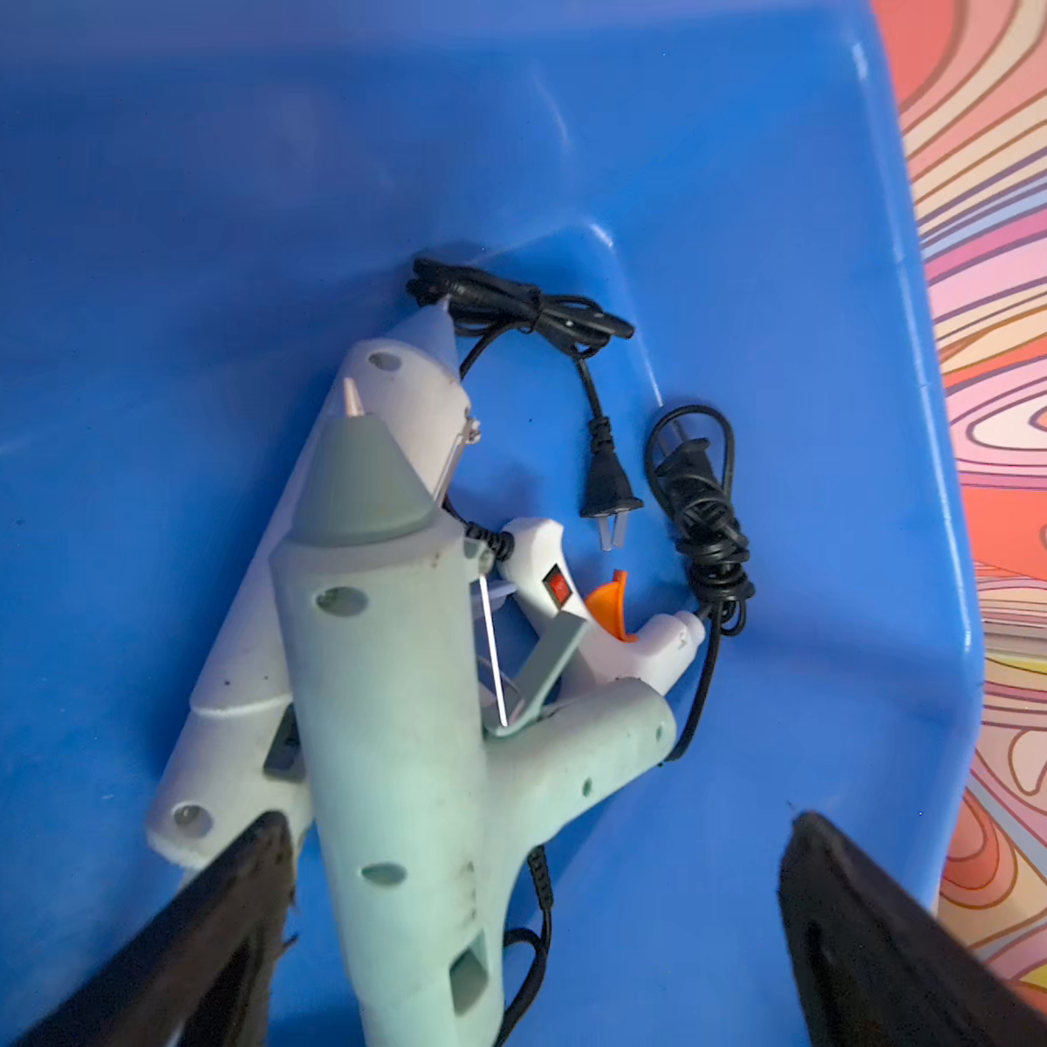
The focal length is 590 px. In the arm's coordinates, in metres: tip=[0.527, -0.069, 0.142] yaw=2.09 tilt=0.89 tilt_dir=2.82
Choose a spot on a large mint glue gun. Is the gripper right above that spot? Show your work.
Large mint glue gun: at (393, 725)
Spot straight below the gripper: (411, 779)
Gap right in the image ≈ -0.006 m
Gap up in the image ≈ 0.012 m
Image right, in the arm's axes = (cos(yaw), sin(yaw)) = (cos(2.09), sin(2.09)) = (-0.496, 0.868)
Image up, in the arm's axes = (-sin(yaw), cos(yaw)) = (-0.868, -0.496)
Move = gap right × image right + gap up × image up = -0.006 × (-0.496, 0.868) + 0.012 × (-0.868, -0.496) = (-0.007, -0.011) m
Goal = tip + move = (0.527, -0.069) + (-0.007, -0.011) = (0.520, -0.080) m
Distance to move = √((-0.007)² + (-0.011)²) = 0.013 m
Lined up (within 0.02 m)? 0.013 < 0.02, so yes
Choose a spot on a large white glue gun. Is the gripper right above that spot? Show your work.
Large white glue gun: at (238, 672)
Spot straight below the gripper: (411, 779)
Gap right in the image ≈ -0.021 m
Gap up in the image ≈ 0.018 m
Image right, in the arm's axes = (cos(yaw), sin(yaw)) = (cos(2.09), sin(2.09)) = (-0.496, 0.868)
Image up, in the arm's axes = (-sin(yaw), cos(yaw)) = (-0.868, -0.496)
Move = gap right × image right + gap up × image up = -0.021 × (-0.496, 0.868) + 0.018 × (-0.868, -0.496) = (-0.005, -0.027) m
Goal = tip + move = (0.527, -0.069) + (-0.005, -0.027) = (0.522, -0.096) m
Distance to move = √((-0.005)² + (-0.027)²) = 0.027 m
Lined up (within 0.02 m)? 0.027 ≥ 0.02, so no
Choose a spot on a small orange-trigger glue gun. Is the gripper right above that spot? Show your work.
Small orange-trigger glue gun: at (547, 579)
Spot straight below the gripper: (411, 779)
Gap right in the image ≈ 0.094 m
Gap up in the image ≈ 0.036 m
Image right, in the arm's axes = (cos(yaw), sin(yaw)) = (cos(2.09), sin(2.09)) = (-0.496, 0.868)
Image up, in the arm's axes = (-sin(yaw), cos(yaw)) = (-0.868, -0.496)
Move = gap right × image right + gap up × image up = 0.094 × (-0.496, 0.868) + 0.036 × (-0.868, -0.496) = (-0.078, 0.064) m
Goal = tip + move = (0.527, -0.069) + (-0.078, 0.064) = (0.449, -0.005) m
Distance to move = √((-0.078)² + 0.064²) = 0.101 m
Lined up (within 0.02 m)? 0.101 ≥ 0.02, so no
